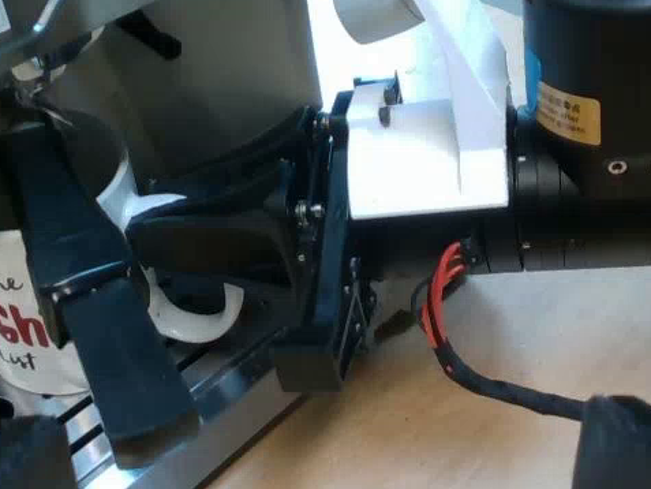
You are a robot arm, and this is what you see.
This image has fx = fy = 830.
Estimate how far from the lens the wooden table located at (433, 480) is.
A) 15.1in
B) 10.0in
A
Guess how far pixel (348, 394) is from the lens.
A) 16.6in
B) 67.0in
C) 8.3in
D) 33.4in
A
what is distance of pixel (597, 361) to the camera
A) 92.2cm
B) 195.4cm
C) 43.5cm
C
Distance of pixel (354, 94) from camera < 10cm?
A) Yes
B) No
B
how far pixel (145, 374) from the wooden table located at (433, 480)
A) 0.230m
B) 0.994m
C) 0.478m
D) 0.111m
A
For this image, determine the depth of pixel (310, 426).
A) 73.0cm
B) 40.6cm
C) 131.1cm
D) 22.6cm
B
